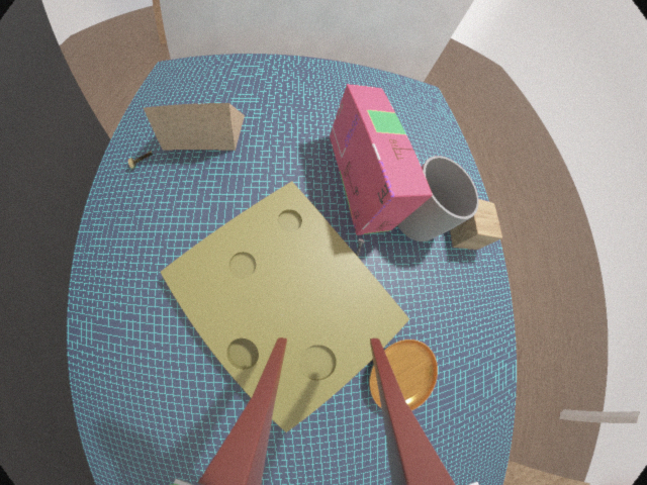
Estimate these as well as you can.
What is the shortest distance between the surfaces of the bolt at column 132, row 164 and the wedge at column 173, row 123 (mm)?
About 14mm.

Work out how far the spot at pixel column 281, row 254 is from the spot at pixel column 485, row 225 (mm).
About 236mm.

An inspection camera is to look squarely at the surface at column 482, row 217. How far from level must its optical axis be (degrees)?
About 90°.

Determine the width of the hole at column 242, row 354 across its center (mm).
About 28mm.

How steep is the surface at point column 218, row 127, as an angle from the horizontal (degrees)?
About 90°.

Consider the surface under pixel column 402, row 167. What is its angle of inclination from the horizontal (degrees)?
About 0°.

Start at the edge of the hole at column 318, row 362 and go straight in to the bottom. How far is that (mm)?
About 5mm.

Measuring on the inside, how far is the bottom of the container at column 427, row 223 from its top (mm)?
About 71mm.

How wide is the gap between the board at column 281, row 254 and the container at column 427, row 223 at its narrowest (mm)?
About 72mm.

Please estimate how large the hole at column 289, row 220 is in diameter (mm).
About 24mm.

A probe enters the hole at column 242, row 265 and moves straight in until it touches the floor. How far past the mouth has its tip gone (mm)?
About 4mm.

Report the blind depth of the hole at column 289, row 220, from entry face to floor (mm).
About 6mm.

